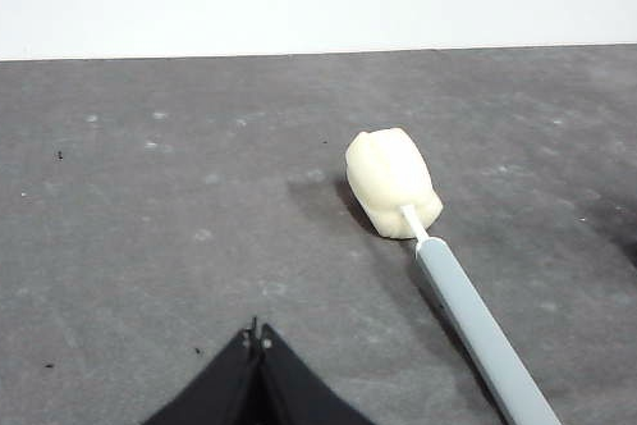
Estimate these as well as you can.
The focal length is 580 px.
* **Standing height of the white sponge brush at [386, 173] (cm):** 5.6
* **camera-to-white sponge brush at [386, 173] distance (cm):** 38.8
